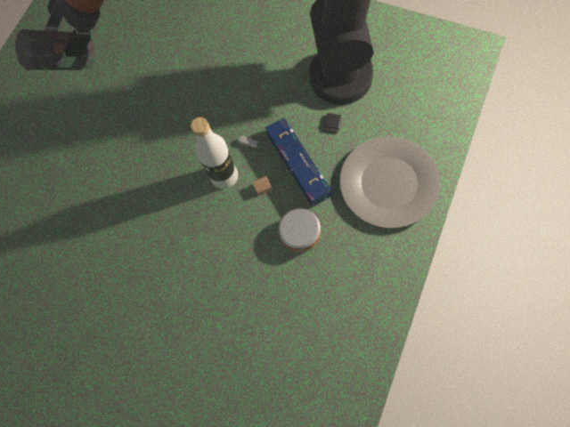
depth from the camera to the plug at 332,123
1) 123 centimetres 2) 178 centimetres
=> 1
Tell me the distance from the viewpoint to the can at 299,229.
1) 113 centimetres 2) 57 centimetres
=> 1
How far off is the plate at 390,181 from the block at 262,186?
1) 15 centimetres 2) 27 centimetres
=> 2
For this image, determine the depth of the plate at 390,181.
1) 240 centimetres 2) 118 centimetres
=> 2
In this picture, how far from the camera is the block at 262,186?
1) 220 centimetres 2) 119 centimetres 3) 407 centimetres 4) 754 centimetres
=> 2
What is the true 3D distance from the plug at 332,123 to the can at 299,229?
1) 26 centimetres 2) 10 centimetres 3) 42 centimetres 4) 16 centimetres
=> 1
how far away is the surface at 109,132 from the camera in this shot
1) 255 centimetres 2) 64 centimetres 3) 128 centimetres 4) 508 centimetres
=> 3
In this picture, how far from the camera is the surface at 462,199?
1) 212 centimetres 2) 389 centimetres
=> 1
